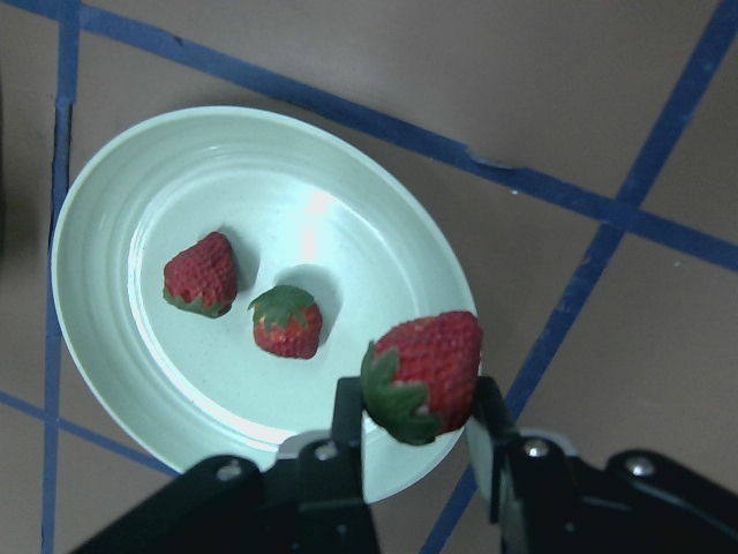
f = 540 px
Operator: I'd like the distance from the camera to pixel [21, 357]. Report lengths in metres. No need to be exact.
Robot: About 0.31 m
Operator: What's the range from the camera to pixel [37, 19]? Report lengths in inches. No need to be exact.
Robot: About 9 in
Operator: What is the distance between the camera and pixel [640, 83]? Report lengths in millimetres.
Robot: About 186 mm
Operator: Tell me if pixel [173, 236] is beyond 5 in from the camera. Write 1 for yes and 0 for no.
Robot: 1
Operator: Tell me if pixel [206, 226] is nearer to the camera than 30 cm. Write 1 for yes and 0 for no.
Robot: 1
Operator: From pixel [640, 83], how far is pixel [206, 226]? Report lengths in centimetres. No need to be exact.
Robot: About 18 cm
